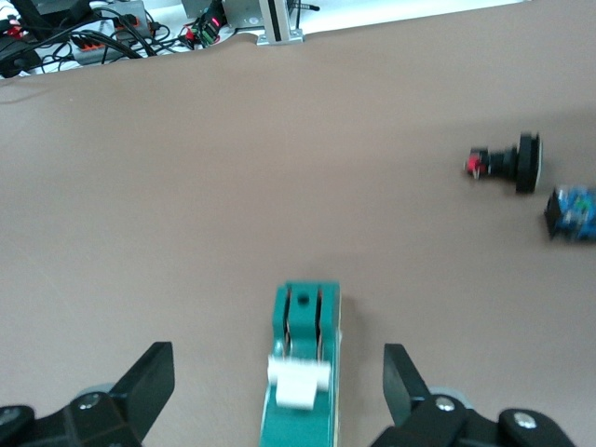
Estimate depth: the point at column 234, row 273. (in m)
around 0.327 meters
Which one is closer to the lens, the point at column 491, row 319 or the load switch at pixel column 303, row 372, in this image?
the load switch at pixel column 303, row 372
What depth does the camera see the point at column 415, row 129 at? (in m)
around 0.419 meters
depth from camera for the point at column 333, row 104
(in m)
around 0.477 meters
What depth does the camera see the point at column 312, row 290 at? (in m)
around 0.251 meters
